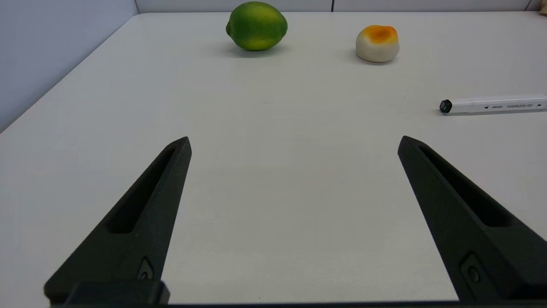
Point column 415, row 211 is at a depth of 8 inches.
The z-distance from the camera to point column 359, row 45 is 16 inches.
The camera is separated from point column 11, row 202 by 9 inches.
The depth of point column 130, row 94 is 13 inches.
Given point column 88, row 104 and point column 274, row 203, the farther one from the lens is point column 88, row 104.
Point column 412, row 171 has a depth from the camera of 4 inches.
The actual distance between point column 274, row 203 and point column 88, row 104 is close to 11 inches.
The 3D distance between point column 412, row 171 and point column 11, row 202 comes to 11 inches.
